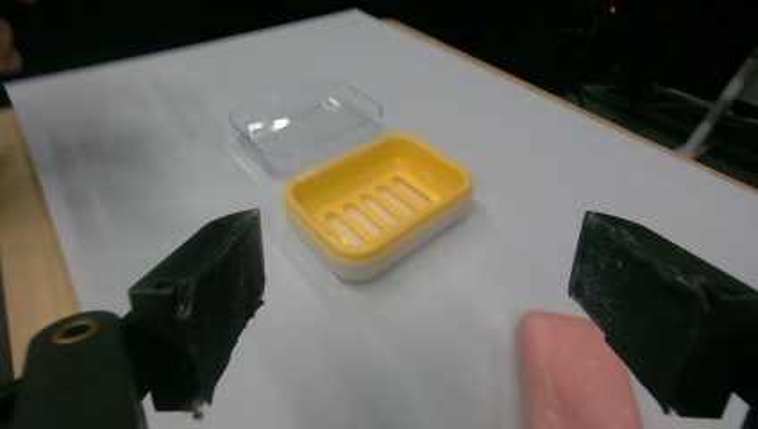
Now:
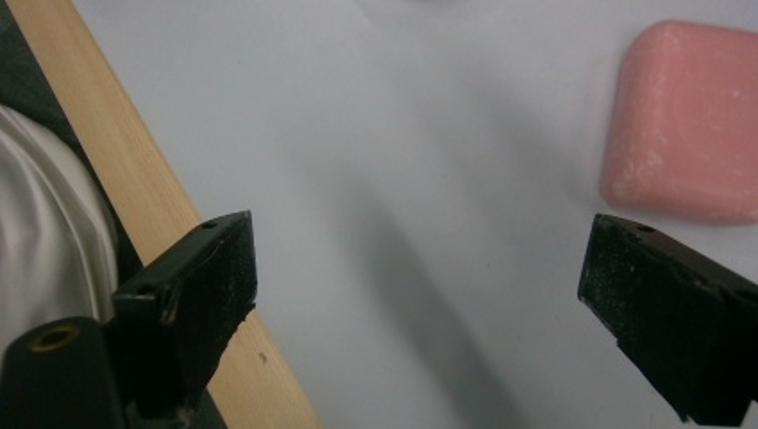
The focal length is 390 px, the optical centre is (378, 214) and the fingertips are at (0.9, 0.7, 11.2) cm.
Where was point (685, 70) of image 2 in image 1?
[555, 346]
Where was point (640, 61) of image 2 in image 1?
[525, 338]
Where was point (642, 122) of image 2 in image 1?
[538, 388]
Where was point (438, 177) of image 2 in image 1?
out of view
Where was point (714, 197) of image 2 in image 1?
out of view
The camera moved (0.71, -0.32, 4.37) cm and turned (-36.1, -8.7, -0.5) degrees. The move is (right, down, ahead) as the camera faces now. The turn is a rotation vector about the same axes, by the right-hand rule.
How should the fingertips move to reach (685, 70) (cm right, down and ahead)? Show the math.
In image 1: (555, 346)
Lens distortion: small
Corrected for the turn = (555, 346) rotated by (36.1, 8.7, 0.5) degrees = (631, 94)
Shift in x = 631 - 685 = -54 px
Pixels from centre = 631 - 378 = 253 px
Depth = (focal length * move right - pixels from centre * move ahead) / shift = (390 * 0.71 - 253 * 4.37) / (-54) = (276.9 - 1105.61) / (-54) = -828.71 / (-54) = 15.3 cm
Right of the camera ≈ 12.2 cm
Down from the camera ≈ -5.7 cm
From the fingertips = (right, down, depth) - fingertips = (12.2, -5.7, 15.3) - (0.9, 0.7, 11.2) = (11.3, -6.4, 4.1) cm
Between the fingers? no
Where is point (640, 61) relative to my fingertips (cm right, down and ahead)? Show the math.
In image 1: (525, 338)
Lens distortion: small
Corrected for the turn = (525, 338) rotated by (36.1, 8.7, 0.5) degrees = (599, 85)
Shift in x = 599 - 640 = -41 px
Pixels from centre = 599 - 378 = 221 px
Depth = (focal length * move right - pixels from centre * move ahead) / shift = (390 * 0.71 - 221 * 4.37) / (-41) = (276.9 - 965.77) / (-41) = -688.87 / (-41) = 16.8 cm
Right of the camera = (x - centre x) * depth / focal length = (640 - 378) * 16.8 / 390 = 11.3 cm
Down from the camera = (y - centre y) * depth / focal length = (61 - 214) * 16.8 / 390 = -6.6 cm
From the fingertips = (right, down, depth) - fingertips = (11.3, -6.6, 16.8) - (0.9, 0.7, 11.2) = (10.4, -7.3, 5.6) cm
Between the fingers? no
